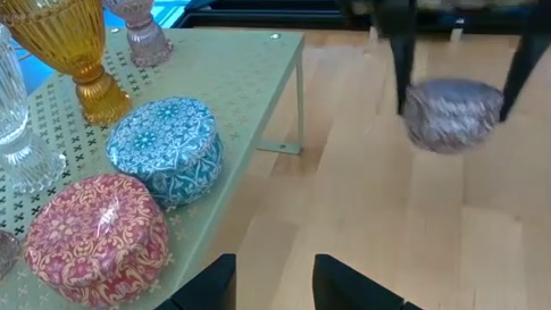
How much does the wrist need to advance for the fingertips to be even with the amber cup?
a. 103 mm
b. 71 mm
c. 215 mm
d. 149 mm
d
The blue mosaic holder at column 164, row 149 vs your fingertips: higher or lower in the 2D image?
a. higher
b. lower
a
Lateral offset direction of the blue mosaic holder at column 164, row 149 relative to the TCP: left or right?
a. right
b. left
b
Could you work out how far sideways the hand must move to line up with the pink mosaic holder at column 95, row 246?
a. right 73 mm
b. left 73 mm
b
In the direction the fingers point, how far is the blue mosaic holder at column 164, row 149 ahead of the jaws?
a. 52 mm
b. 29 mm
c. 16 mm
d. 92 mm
d
